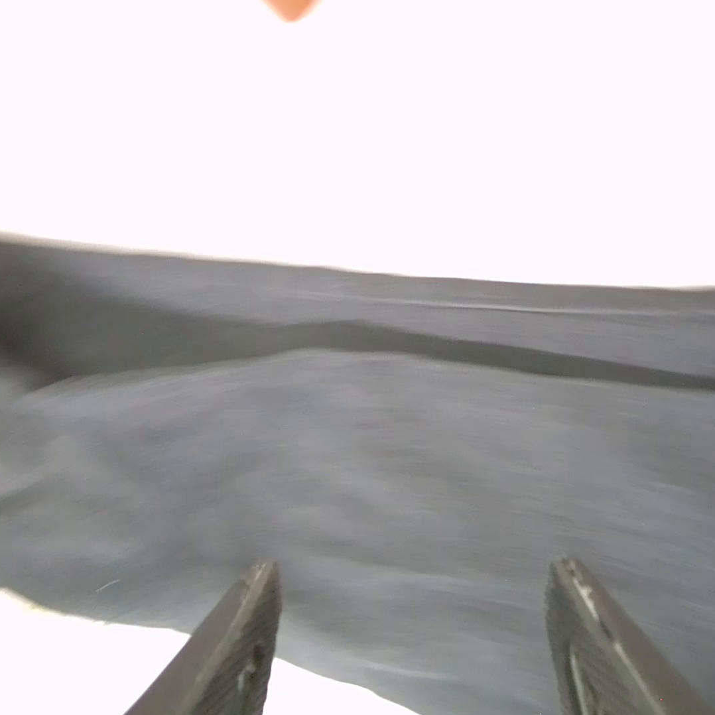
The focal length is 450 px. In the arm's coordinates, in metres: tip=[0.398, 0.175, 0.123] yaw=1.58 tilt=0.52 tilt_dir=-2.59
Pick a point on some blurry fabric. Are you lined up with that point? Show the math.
Blurry fabric: pixel (467, 457)
Where the gripper would land: (478, 452)
Gap right in the picture: about -0.004 m
Gap up in the picture: about -0.003 m
Picture right, in the arm's axes = (cos(yaw), sin(yaw)) = (cos(1.58), sin(1.58)) = (-0.009, 1.000)
Picture up, in the arm's axes = (-sin(yaw), cos(yaw)) = (-1.000, -0.009)
Move = gap right * picture right + gap up * picture up = -0.004 * (-0.009, 1.000) + (-0.003) * (-1.000, -0.009) = (0.003, -0.004) m
New position = tip + move = (0.398, 0.175) + (0.003, -0.004) = (0.401, 0.171) m
Distance to move = sqrt(0.003^2 + (-0.004)^2) = 0.005 m
Lined up (within 0.02 m)? 0.005 < 0.02, so yes
